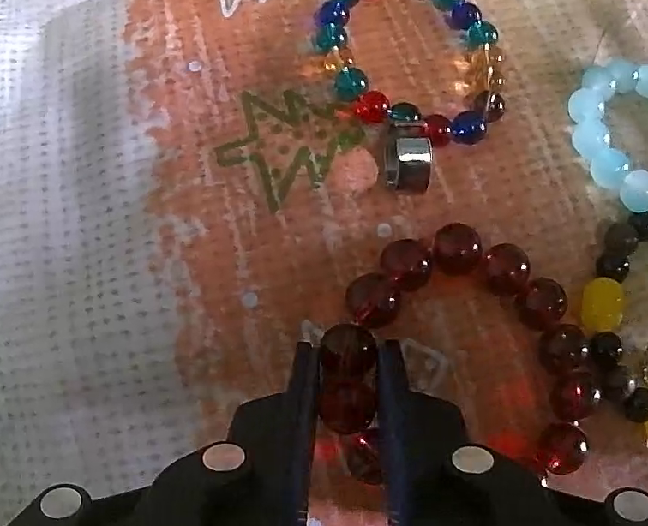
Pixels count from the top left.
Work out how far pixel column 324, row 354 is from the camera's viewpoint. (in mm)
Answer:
122 millimeters.
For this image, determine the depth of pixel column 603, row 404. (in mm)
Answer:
120 millimeters.
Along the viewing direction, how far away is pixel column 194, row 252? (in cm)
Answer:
13.3 centimeters.
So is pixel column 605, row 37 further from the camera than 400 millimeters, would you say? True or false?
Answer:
False.
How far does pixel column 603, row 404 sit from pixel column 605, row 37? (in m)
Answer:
0.118 meters.
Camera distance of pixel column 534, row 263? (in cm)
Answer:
13.1 centimeters.
